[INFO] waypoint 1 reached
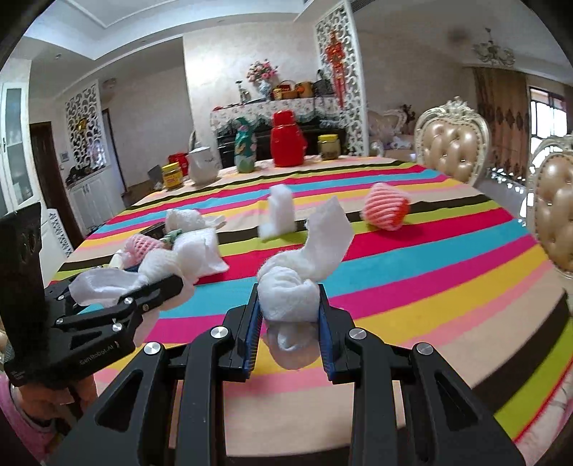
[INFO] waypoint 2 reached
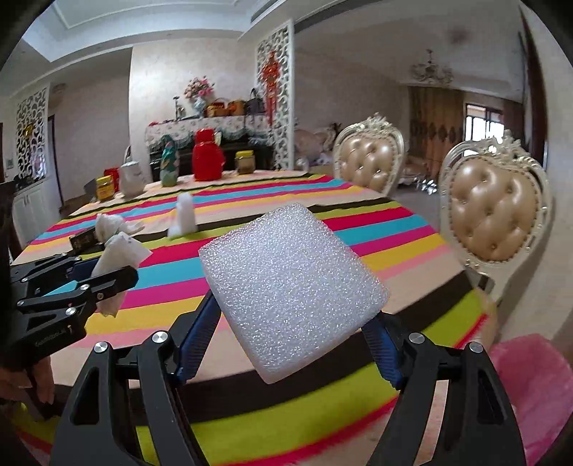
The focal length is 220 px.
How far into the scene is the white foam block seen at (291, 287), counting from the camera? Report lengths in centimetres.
8.5cm
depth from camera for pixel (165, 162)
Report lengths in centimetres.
83.4cm
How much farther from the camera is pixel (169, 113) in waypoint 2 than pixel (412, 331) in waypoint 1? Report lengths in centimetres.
206.4cm
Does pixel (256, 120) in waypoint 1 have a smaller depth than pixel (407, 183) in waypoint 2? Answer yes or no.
Yes
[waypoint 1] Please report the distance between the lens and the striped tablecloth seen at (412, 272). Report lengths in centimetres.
26.8cm
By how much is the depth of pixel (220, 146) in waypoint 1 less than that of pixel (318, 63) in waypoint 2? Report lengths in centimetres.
72.5cm
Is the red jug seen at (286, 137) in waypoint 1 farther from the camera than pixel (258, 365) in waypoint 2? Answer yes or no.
Yes
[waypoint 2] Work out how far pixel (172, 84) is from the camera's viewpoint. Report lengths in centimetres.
212.8cm
